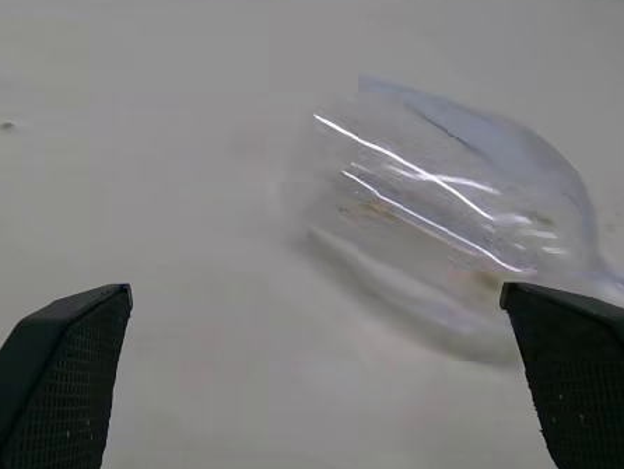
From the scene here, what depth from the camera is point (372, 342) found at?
18.7 centimetres

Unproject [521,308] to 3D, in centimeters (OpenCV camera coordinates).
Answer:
(3.7, 1.3, 10.0)

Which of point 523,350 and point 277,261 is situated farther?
point 277,261

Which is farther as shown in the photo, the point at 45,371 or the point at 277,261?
the point at 277,261

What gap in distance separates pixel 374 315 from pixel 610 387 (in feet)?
0.403

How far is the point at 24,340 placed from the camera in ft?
0.223

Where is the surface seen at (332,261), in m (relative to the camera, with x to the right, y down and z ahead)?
(0.008, 0.010, 0.216)

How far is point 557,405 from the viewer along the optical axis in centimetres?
8.7

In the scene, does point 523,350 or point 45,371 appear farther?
point 523,350

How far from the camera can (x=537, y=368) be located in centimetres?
9.4

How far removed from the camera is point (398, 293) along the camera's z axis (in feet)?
0.676

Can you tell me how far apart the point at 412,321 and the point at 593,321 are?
11.8 centimetres

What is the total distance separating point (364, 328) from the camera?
0.192 meters

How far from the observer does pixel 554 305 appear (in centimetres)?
9.0

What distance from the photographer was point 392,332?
0.630ft

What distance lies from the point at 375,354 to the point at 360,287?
32 millimetres
